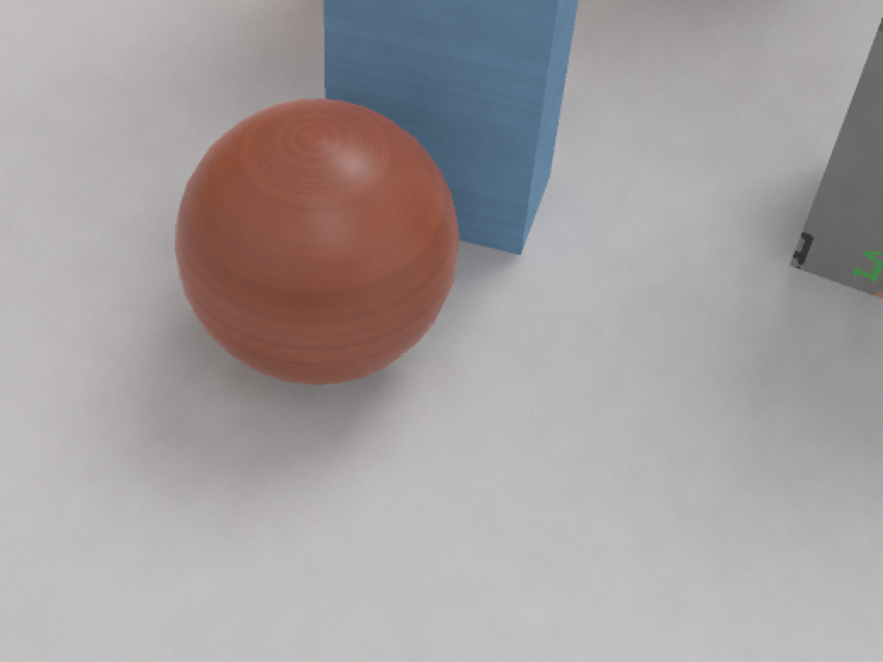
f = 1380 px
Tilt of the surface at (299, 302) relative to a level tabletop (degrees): 64
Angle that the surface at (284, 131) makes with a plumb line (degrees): 79
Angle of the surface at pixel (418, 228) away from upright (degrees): 38
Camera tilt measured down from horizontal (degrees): 50
